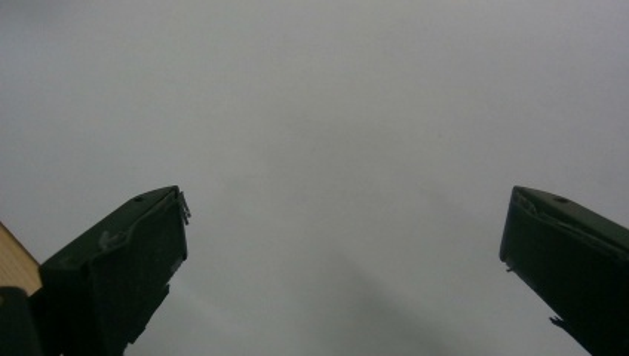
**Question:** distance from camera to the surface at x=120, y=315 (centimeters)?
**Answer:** Around 6.1 cm.

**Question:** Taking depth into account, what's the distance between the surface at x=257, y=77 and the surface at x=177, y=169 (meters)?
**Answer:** ~0.081 m

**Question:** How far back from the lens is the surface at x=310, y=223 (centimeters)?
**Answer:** That's 16.2 cm.

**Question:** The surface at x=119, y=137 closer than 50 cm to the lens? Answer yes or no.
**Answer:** yes

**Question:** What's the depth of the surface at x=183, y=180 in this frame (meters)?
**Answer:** It's roughly 0.174 m from the lens.

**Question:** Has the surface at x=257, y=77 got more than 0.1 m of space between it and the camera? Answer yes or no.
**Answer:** yes

